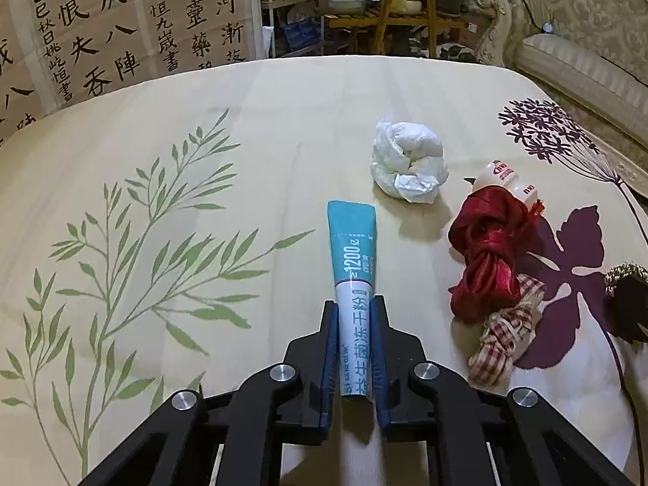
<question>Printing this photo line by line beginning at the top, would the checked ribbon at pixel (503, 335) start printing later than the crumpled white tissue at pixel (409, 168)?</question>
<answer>Yes.</answer>
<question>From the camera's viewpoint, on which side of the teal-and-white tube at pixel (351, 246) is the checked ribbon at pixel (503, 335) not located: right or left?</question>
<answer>Left.</answer>
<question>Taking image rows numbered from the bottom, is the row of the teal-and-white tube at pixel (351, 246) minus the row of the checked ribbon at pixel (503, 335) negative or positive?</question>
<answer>Positive.</answer>
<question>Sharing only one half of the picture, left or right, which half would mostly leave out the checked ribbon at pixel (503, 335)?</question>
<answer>Left.</answer>
